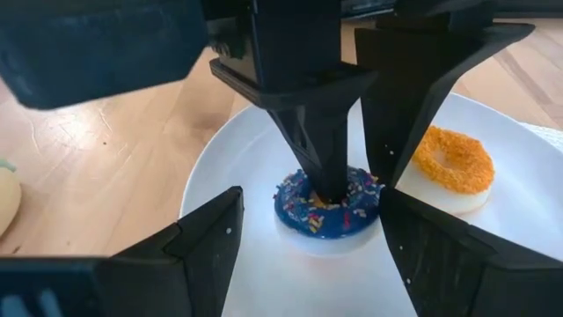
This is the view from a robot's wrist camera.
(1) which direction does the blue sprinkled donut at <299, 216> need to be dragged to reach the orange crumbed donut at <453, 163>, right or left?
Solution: right
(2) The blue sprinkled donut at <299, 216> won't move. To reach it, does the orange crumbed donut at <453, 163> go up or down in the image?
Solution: down
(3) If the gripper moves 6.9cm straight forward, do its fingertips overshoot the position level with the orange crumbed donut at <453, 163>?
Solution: yes
